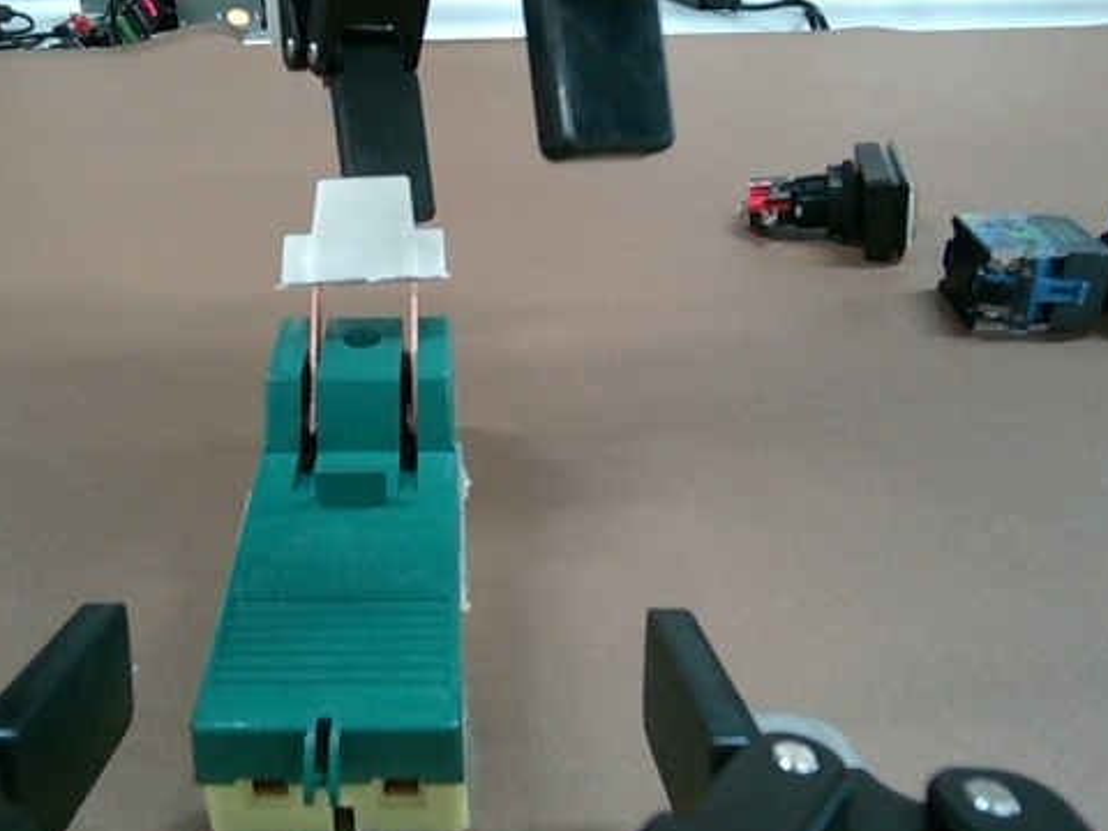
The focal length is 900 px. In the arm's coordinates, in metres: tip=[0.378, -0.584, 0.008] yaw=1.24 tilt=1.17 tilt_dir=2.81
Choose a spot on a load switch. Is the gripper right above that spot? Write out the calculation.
Load switch: at (347, 615)
Going straight down, the gripper lands at: (387, 659)
Gap right in the image: about -0.007 m
Gap up in the image: about 0.000 m
Image right, in the arm's axes = (cos(yaw), sin(yaw)) = (cos(1.24), sin(1.24)) = (0.325, 0.946)
Image up, in the arm's axes = (-sin(yaw), cos(yaw)) = (-0.946, 0.325)
Move = gap right * image right + gap up * image up = -0.007 * (0.325, 0.946) + 0.000 * (-0.946, 0.325) = (-0.002, -0.007) m
Goal = tip + move = (0.378, -0.584) + (-0.002, -0.007) = (0.376, -0.591) m
Length of the move = sqrt((-0.002)^2 + (-0.007)^2) = 0.007 m
Lined up (within 0.02 m)? 0.007 < 0.02, so yes
